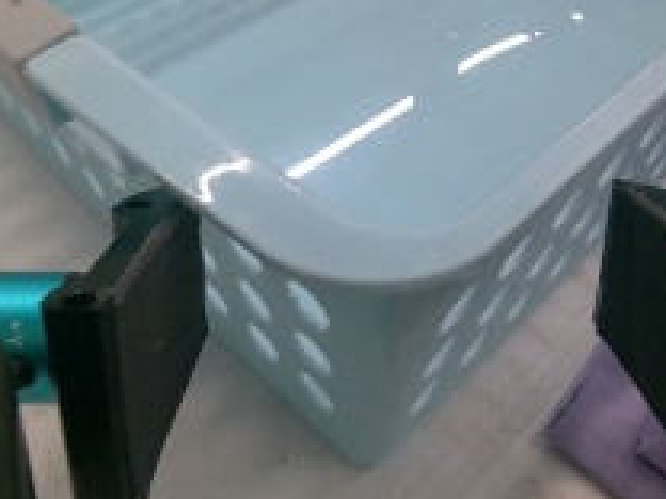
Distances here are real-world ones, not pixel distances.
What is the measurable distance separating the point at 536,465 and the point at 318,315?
0.259 feet

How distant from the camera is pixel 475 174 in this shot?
0.646 ft

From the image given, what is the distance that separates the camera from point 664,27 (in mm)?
243

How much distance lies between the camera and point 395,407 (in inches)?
4.45

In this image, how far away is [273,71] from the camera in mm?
228

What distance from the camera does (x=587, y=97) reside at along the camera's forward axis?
21.9cm

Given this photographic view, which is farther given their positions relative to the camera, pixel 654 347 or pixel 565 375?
pixel 565 375

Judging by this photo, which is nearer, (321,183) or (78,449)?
(78,449)

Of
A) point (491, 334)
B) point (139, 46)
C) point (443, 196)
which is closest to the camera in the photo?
point (491, 334)

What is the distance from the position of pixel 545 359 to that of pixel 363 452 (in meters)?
0.05

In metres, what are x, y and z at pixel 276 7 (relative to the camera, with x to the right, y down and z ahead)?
(-0.020, -0.088, 0.250)

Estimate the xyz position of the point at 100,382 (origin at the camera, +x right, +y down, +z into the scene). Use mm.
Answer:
(-24, 14, 73)

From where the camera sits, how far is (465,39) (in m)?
0.24

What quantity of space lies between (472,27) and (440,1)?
0.02m

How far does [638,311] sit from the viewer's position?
95 millimetres

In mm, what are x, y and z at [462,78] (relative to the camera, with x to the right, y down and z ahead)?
(43, -56, 226)

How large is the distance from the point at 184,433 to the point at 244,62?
0.13 m

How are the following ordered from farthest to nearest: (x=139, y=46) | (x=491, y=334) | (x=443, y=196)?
(x=139, y=46)
(x=443, y=196)
(x=491, y=334)

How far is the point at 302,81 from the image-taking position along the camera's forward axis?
0.23 meters

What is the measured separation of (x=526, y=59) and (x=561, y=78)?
0.01 meters

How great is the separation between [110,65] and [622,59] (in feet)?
0.63

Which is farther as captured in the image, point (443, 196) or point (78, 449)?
point (443, 196)

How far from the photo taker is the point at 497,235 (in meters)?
0.07
